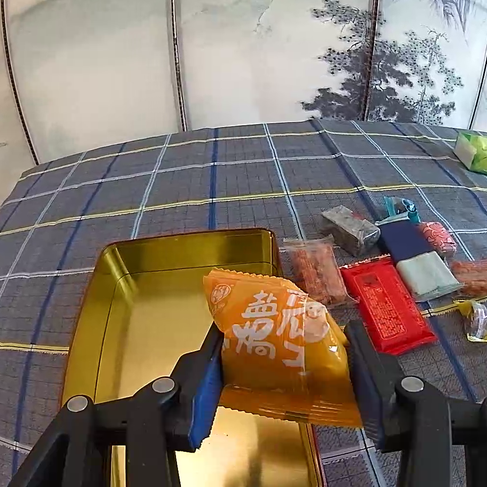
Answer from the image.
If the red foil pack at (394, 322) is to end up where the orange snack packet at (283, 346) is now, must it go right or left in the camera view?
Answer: Left.
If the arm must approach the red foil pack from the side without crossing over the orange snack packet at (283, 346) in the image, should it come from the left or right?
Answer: Right.
